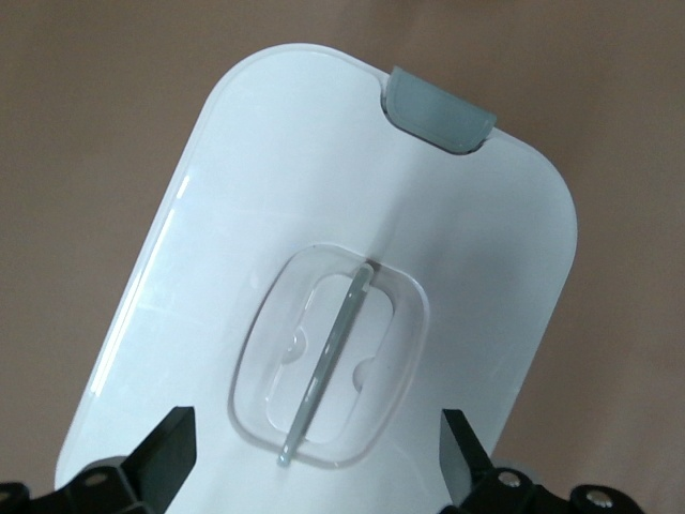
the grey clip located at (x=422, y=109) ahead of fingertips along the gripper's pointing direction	8.4 cm.
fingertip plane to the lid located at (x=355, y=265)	8.5 cm.
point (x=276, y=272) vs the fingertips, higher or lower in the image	Higher.
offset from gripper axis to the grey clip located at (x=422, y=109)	Right by 5.4 cm; up by 14.2 cm.
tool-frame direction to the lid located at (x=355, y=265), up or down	Up.
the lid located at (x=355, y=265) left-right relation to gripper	Right.
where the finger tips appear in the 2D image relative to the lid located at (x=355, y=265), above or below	Below.
